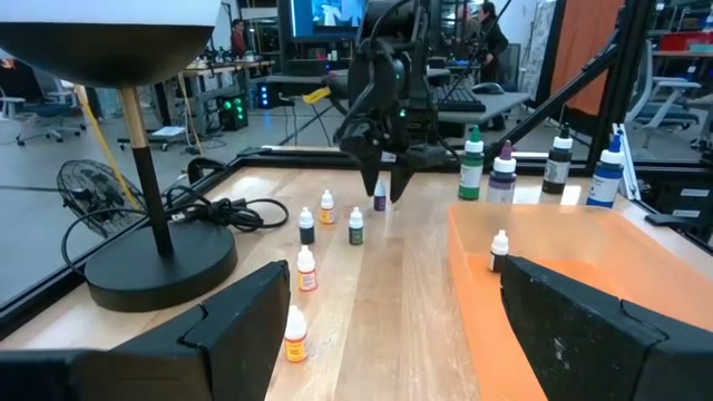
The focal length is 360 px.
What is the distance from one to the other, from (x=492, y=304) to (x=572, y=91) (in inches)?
19.94

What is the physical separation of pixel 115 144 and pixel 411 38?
13.631 feet

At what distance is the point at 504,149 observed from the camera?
49.8 cm

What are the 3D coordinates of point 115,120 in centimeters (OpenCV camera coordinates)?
(-293.6, -100.1, 429.5)

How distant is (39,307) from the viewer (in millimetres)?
349

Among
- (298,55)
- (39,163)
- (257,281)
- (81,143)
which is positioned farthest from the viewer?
(81,143)

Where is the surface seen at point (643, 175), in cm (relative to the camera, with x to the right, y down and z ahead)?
(54.7, -5.5, 68.8)

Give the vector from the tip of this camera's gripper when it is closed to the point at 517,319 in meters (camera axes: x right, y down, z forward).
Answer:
(0.032, 0.011, -0.015)

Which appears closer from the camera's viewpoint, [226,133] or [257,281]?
[257,281]

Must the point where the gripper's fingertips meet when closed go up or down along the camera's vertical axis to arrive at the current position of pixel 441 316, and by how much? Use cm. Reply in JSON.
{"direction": "down", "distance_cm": 8.8}

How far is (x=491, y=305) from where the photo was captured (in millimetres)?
356

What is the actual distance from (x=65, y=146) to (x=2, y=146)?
74.5 cm

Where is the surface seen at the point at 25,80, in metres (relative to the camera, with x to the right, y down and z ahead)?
(-3.981, -1.468, 4.255)

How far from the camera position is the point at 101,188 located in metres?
1.740

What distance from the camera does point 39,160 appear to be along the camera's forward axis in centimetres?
362.1

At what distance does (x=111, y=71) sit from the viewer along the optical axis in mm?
287

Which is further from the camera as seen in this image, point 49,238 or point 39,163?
point 39,163

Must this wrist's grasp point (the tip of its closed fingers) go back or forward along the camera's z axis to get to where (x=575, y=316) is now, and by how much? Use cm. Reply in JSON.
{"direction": "back", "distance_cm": 3.7}

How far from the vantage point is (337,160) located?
30.47 inches

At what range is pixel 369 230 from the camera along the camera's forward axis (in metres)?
0.507

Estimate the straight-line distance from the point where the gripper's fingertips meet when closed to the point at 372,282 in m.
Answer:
0.293

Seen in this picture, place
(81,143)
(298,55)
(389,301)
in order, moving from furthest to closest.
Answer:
(81,143) → (298,55) → (389,301)

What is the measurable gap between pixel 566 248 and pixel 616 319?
41.0 centimetres

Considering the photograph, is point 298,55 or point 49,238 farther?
point 49,238

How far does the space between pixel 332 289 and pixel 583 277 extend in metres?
0.274

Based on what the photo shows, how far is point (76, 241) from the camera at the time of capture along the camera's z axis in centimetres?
206.4

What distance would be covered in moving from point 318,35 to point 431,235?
1.043m
